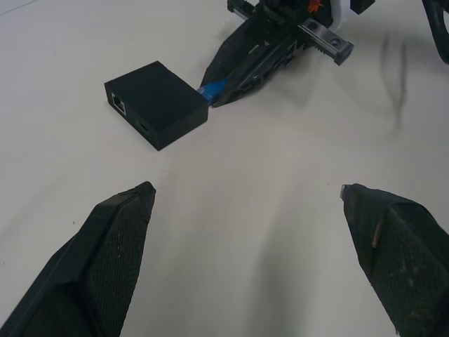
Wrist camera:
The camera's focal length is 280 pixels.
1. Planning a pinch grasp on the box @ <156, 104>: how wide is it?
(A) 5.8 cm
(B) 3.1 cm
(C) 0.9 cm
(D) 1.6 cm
A
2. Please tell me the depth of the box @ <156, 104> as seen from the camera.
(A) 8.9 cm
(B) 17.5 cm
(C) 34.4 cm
B
